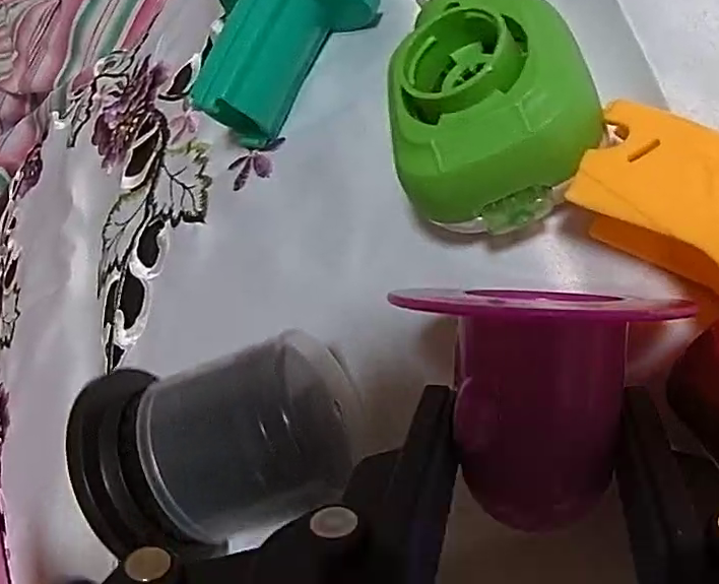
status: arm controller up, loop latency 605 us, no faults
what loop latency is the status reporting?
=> 605 us
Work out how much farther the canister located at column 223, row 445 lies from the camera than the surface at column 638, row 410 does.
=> Around 3.3 cm.
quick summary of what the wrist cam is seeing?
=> Black gripper jaws are around a purple flanged plastic cup, with a clear container with a black end, green and teal plastic parts and an orange piece nearby on a pale floral cloth.
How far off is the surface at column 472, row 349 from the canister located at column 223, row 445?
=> Around 6.2 cm.
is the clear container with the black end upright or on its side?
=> On its side
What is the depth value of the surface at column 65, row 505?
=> Around 25.2 cm.
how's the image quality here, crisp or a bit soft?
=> A bit soft and grainy
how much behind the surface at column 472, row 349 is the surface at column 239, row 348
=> Around 9.6 cm.
